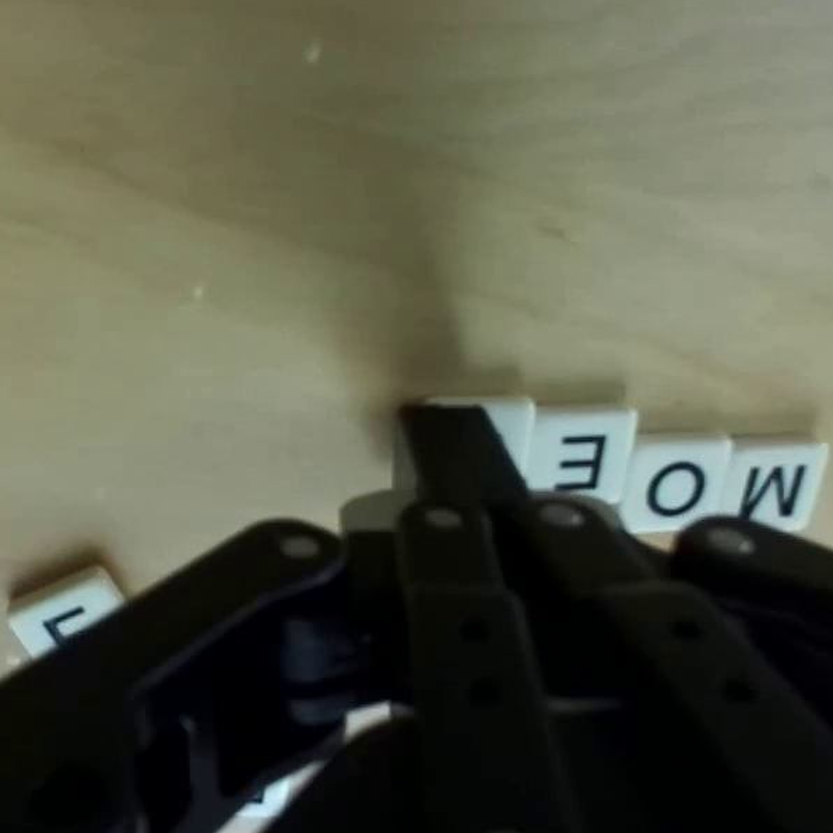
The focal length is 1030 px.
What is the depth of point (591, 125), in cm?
15.6
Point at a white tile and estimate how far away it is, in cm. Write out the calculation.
Pixel: (677, 477)
Endpoints: (626, 484), (724, 484)
Apparent span = 724 - 626 = 98 px
True span ≈ 1.8 cm
Distance from the camera = focal length * true span / apparent span = 1030 * 1.8 / 98 = 18.9 cm
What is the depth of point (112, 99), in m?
0.145
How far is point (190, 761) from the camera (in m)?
0.103
